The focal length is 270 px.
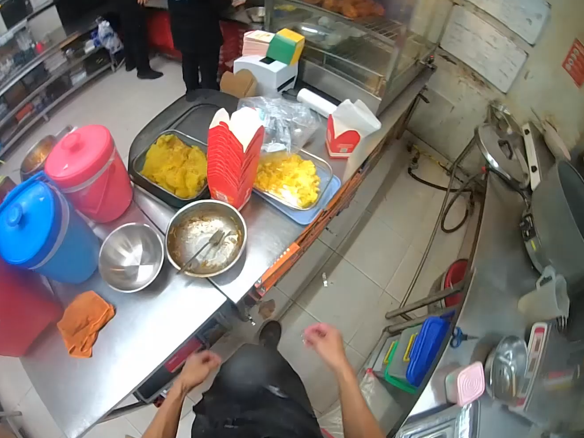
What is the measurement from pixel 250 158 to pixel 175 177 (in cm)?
28.8

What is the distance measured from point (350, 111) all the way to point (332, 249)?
101.6 cm

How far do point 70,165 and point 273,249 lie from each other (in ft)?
1.997

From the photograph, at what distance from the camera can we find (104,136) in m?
0.572

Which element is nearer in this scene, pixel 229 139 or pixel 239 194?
pixel 229 139

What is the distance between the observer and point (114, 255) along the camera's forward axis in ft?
2.059

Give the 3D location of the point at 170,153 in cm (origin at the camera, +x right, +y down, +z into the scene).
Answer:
(-39.9, -22.1, 81.9)

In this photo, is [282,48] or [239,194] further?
[282,48]

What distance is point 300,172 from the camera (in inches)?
32.84

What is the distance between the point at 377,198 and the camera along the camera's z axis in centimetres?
183.3

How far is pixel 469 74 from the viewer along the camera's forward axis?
4.553 ft

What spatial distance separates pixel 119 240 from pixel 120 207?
0.436 ft

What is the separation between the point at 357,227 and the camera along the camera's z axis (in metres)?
1.708

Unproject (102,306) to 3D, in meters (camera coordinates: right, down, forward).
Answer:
(-0.499, 0.239, 0.570)

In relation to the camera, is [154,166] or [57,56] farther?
[57,56]

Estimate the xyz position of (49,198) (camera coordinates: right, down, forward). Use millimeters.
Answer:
(-551, -52, 436)

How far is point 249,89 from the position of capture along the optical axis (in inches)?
37.26

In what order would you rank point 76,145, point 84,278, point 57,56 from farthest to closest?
point 57,56 → point 84,278 → point 76,145

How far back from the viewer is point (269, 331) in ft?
4.494

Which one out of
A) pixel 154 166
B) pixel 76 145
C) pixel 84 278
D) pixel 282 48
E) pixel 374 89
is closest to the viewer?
pixel 76 145

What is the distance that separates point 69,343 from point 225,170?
65.8cm

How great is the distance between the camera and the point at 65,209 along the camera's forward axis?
1.577ft

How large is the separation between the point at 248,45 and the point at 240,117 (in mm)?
551
